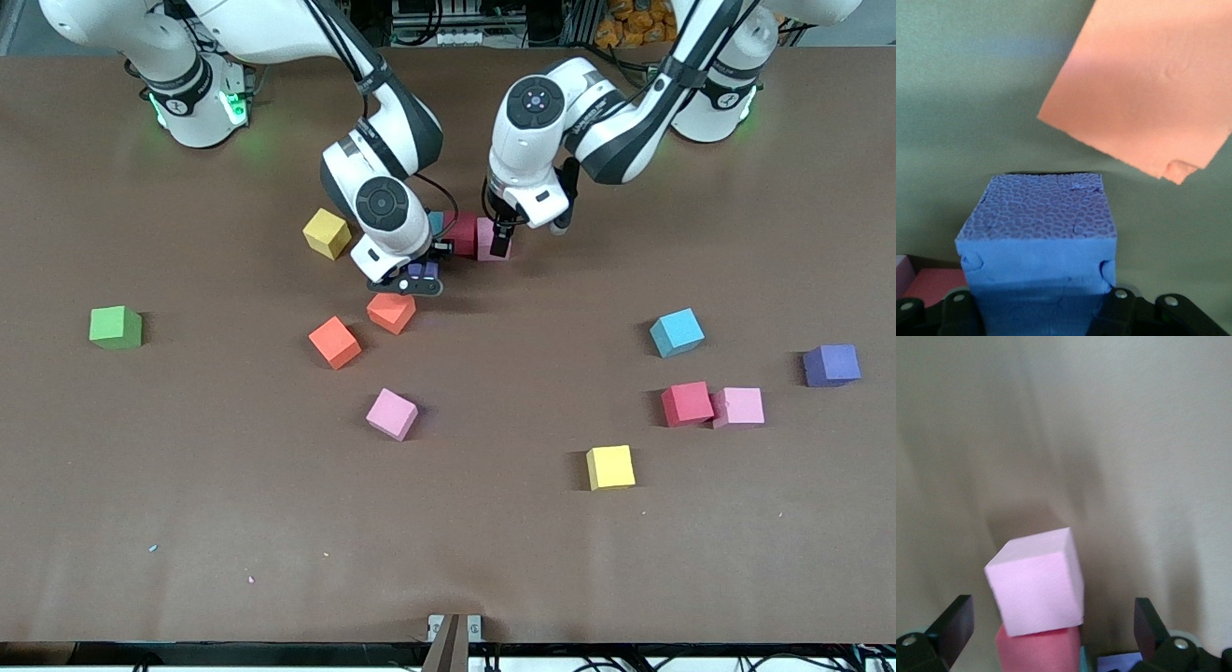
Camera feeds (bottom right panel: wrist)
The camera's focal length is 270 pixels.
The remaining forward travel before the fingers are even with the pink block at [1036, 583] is 3.2 centimetres.
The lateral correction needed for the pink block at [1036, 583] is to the left.
